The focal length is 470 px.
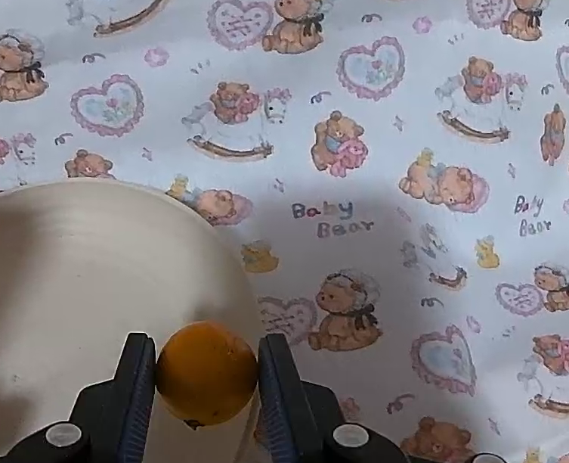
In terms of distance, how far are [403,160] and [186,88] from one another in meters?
0.119

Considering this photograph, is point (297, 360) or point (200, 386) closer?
point (200, 386)

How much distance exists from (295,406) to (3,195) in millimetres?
189

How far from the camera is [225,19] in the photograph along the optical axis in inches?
7.37

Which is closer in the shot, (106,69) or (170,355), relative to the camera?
(170,355)

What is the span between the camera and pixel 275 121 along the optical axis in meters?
0.230

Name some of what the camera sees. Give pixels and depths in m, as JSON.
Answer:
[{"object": "bear-print tablecloth", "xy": [433, 141], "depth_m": 0.236}]

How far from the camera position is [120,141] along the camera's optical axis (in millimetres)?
219

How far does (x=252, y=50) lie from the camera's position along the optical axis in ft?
0.656

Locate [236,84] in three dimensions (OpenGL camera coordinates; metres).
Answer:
(-0.021, 0.069, -0.210)

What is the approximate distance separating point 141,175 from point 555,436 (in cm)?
23.1

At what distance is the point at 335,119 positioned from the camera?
233mm

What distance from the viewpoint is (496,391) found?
0.166 meters

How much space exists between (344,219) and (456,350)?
8.3cm

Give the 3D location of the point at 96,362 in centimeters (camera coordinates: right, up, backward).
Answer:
(-7.2, -5.2, -16.5)

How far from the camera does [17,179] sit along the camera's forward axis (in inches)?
8.63

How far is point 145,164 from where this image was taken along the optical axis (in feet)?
0.754

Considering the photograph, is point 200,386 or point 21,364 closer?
point 200,386
